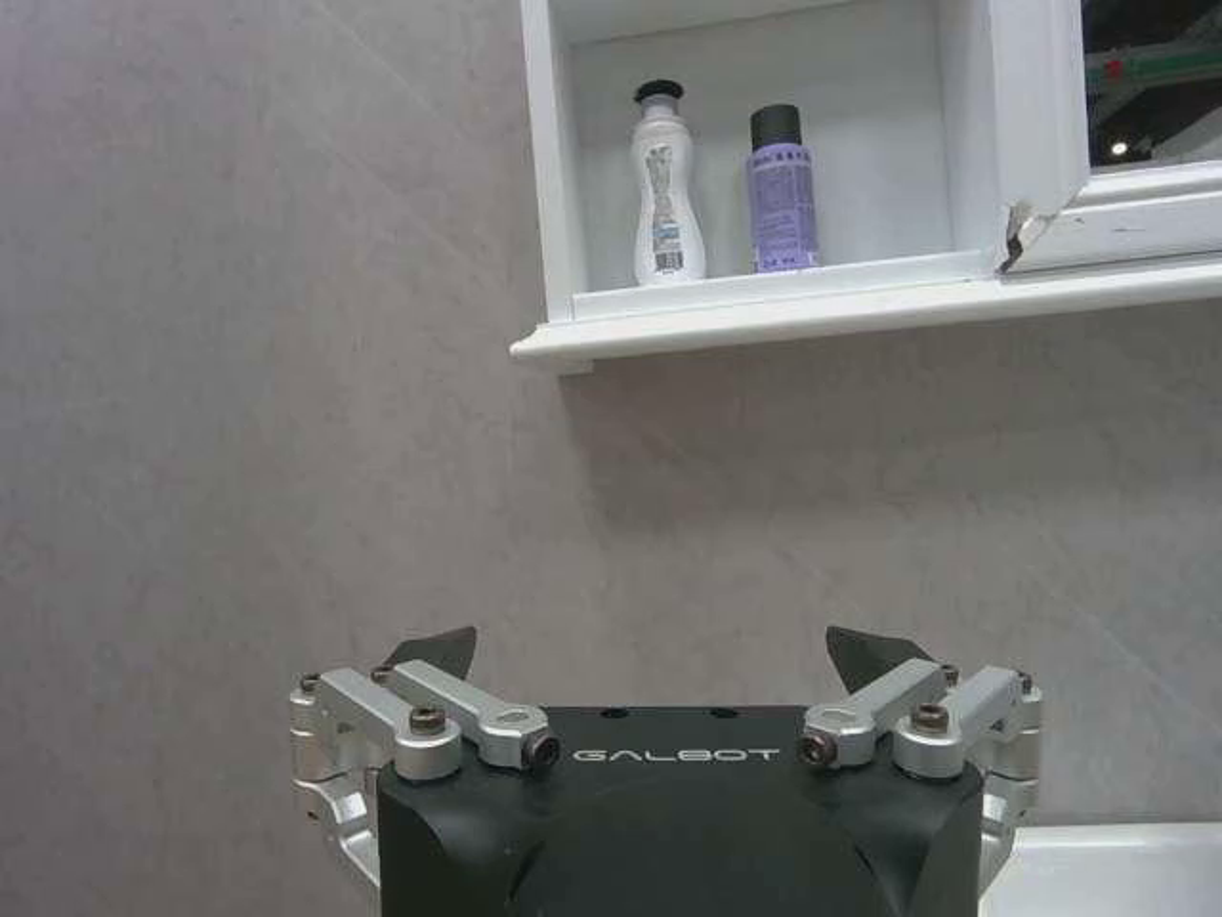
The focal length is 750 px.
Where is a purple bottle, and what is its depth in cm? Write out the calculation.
Position in the image: (778, 167)
Edge pixels: (749, 190), (811, 186)
Size in the image = √((811 - 749)² + (190 - 186)²) = 62 px
Actual size ≈ 4.2 cm
Depth = focal length × actual size / size in the image = 750 × 4.2 / 62 = 50.8 cm
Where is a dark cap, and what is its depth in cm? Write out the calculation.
Position in the image: (778, 123)
Edge pixels: (750, 129), (798, 123)
Size in the image = √((798 - 750)² + (129 - 123)²) = 48 px
Actual size ≈ 3.2 cm
Depth = focal length × actual size / size in the image = 750 × 3.2 / 48 = 50.0 cm
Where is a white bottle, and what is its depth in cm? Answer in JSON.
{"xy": [669, 237], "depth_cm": 51.3}
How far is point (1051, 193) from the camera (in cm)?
42.8
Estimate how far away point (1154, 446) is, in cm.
53.4
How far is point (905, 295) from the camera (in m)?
0.444
